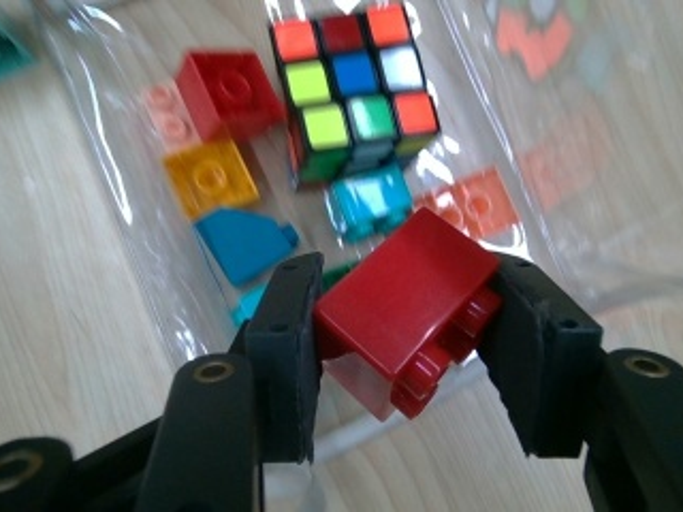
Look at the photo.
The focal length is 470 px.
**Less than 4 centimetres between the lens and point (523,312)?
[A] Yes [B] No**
[B]

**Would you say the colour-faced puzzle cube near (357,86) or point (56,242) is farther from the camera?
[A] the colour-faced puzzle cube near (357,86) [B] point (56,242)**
[B]

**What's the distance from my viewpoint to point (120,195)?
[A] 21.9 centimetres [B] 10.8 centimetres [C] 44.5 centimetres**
[A]

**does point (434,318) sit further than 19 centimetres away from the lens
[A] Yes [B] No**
[B]

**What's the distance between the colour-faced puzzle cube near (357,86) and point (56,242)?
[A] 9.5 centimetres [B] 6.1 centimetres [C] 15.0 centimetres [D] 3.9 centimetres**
[C]

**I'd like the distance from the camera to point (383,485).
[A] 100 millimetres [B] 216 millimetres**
[B]

